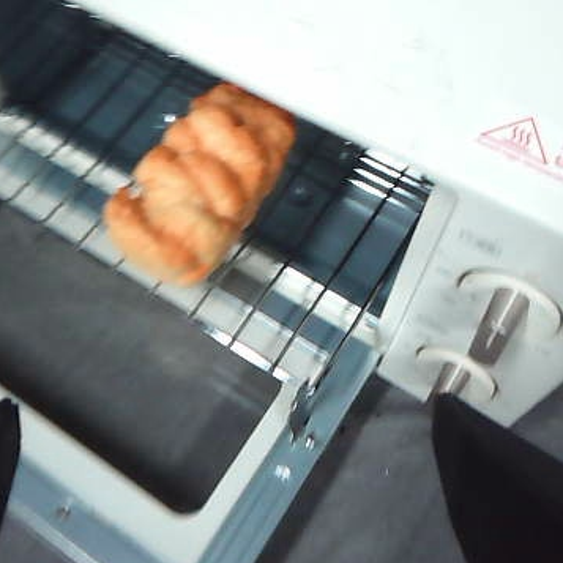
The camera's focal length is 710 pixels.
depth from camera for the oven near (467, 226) Roughly 0.229m
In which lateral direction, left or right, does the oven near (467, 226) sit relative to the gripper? Right
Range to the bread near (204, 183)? Roughly 0.307m
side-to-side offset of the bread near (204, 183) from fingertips 0.010m to the left
